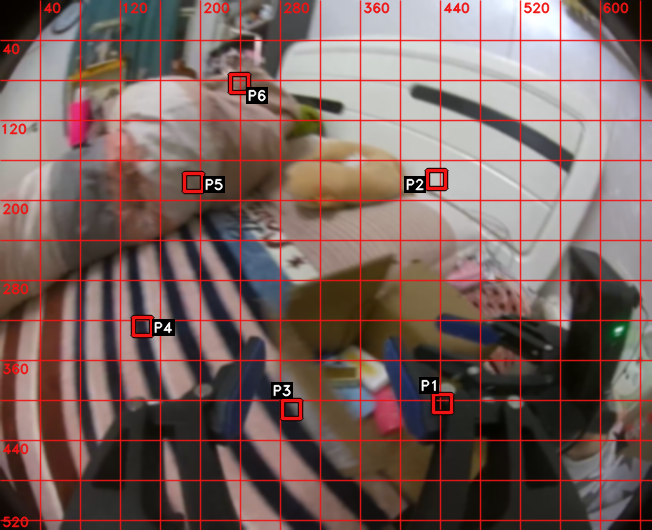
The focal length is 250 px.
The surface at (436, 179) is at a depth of 25.6 inches.
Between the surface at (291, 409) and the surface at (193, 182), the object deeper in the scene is the surface at (193, 182).
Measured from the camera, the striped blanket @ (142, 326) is 12.7 inches away.
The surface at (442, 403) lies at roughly 2.8 inches from the camera.
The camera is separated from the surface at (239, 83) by 18.6 inches.
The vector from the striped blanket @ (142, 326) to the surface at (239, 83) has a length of 23.7 inches.
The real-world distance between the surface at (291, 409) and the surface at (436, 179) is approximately 27.3 inches.
